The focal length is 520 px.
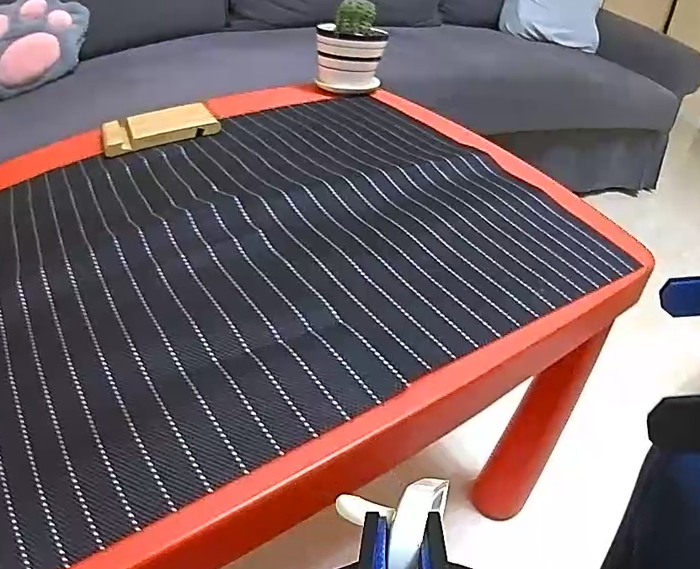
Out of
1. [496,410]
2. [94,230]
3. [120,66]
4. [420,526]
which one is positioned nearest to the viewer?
[420,526]

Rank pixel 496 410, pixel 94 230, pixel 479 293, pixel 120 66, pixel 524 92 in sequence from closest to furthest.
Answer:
1. pixel 479 293
2. pixel 94 230
3. pixel 496 410
4. pixel 120 66
5. pixel 524 92

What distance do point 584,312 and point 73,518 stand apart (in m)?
0.35

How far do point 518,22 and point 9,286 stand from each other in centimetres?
160.7

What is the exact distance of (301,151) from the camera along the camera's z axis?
0.52 m

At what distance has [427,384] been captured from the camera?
285 mm

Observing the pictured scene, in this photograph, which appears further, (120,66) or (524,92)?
(524,92)

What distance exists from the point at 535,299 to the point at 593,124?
1.22m

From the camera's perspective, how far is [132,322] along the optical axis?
0.31 metres

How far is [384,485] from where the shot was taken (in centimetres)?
73.8

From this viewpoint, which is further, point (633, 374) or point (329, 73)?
point (633, 374)

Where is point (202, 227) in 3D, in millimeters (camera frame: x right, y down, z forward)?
(-113, -47, 389)

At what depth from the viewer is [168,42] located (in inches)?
43.51

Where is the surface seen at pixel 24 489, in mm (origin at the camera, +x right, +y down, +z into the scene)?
(-170, 92, 213)

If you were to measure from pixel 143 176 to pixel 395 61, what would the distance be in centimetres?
68.4

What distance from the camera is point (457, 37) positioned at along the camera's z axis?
4.240 feet

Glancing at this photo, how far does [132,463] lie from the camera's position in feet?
0.76

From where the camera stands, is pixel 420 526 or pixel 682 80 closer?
pixel 420 526

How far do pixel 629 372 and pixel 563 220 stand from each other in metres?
0.69

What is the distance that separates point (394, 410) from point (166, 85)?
76.3 cm

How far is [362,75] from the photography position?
2.164 feet

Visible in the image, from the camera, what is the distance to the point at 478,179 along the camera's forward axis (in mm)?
503

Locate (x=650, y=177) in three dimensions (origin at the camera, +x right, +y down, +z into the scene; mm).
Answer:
(1095, -459, 1693)
